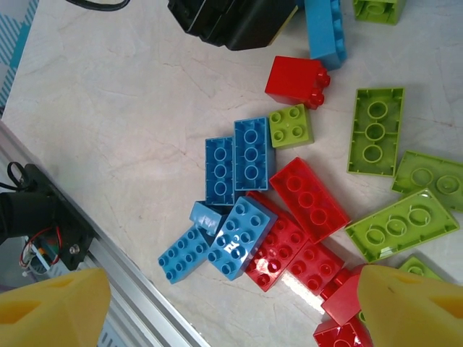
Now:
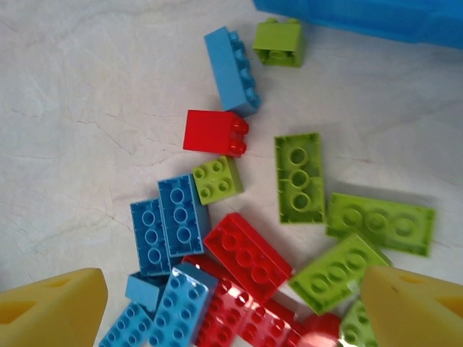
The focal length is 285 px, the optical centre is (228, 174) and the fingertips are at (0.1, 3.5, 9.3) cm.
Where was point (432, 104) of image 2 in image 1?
out of view
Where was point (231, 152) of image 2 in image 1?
[310, 101]
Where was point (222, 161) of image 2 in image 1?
[300, 108]
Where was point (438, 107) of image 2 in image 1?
out of view
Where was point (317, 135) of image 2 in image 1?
[403, 91]
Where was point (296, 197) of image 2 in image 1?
[368, 149]
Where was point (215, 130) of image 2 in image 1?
[299, 76]
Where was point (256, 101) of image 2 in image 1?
[343, 54]
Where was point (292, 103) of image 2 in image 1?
[379, 61]
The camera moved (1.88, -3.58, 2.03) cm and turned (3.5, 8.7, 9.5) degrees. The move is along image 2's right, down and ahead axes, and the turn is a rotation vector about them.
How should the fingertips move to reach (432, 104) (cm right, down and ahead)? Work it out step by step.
In image 1: out of view, so can't triangulate
Depth by eye: about 19.0 cm
Right of the camera: about 13.8 cm
Down from the camera: about -4.7 cm
Offset = (right, down, depth) - fingertips = (13.8, -4.7, 19.0) - (0.1, 3.5, 9.3) = (13.7, -8.2, 9.7) cm
Between the fingers? no
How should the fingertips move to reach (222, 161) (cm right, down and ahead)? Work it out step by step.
In image 1: (300, 108)
Lens distortion: small
Without the rotation = (300, 108) rotated by (-3.5, -8.7, -9.5) degrees = (245, 120)
Shift in y = 120 - 161 = -41 px
Pixels from centre = 120 - 174 = -54 px
Depth = (focal length * move down - pixels from centre * move ahead) / shift = (285 * (-3.58) - (-54) * 2.03) / (-41) = (-1020.3 - (-109.62)) / (-41) = -910.68 / (-41) = 22.2 cm
Right of the camera = (x - centre x) * depth / focal length = (222 - 228) * 22.2 / 285 = -0.5 cm
Down from the camera = (y - centre y) * depth / focal length = (161 - 174) * 22.2 / 285 = -1.0 cm
Offset = (right, down, depth) - fingertips = (-0.5, -1.0, 22.2) - (0.1, 3.5, 9.3) = (-0.6, -4.5, 12.9) cm
Between the fingers? no
